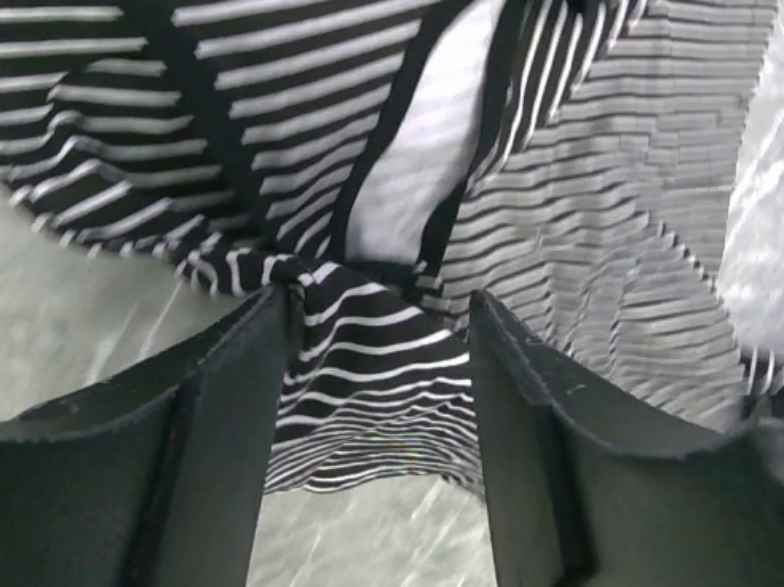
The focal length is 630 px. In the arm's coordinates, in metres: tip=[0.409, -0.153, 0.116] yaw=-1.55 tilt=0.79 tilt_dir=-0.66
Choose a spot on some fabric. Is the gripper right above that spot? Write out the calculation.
Fabric: at (190, 56)
Where the gripper would land: (244, 207)
Offset right in the image ≈ -0.017 m
Offset up in the image ≈ 0.053 m
Image right, in the arm's axes = (cos(yaw), sin(yaw)) = (cos(-1.55), sin(-1.55)) = (0.021, -1.000)
Image up, in the arm's axes = (-sin(yaw), cos(yaw)) = (1.000, 0.021)
Move = offset right · image right + offset up · image up = -0.017 · (0.021, -1.000) + 0.053 · (1.000, 0.021) = (0.053, 0.018) m
Target = tip + move = (0.409, -0.153) + (0.053, 0.018) = (0.462, -0.135) m
Length of the move = √(0.053² + 0.018²) = 0.056 m
Lined up (within 0.02 m)? 0.056 ≥ 0.02, so no
